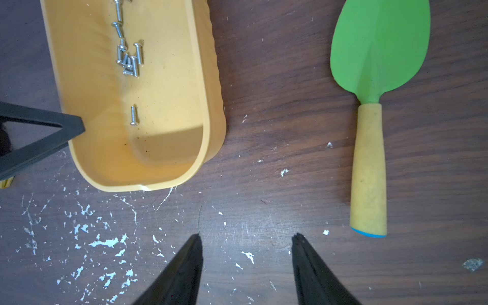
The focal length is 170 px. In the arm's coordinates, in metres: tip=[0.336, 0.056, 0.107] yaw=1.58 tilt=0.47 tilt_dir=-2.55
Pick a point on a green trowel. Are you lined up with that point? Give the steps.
Green trowel: at (368, 168)
Going straight down, the gripper lands at: (268, 191)
Gap right in the picture ~ 0.084 m
Gap up in the picture ~ 0.034 m
Picture right, in the arm's axes = (cos(yaw), sin(yaw)) = (cos(1.58), sin(1.58)) = (-0.009, 1.000)
Picture up, in the arm's axes = (-sin(yaw), cos(yaw)) = (-1.000, -0.009)
Move = gap right * picture right + gap up * picture up = 0.084 * (-0.009, 1.000) + 0.034 * (-1.000, -0.009) = (-0.035, 0.084) m
Goal = tip + move = (0.336, 0.056) + (-0.035, 0.084) = (0.301, 0.140) m
Distance to move = sqrt((-0.035)**2 + 0.084**2) = 0.091 m
Lined up (within 0.02 m)? 0.091 >= 0.02, so no
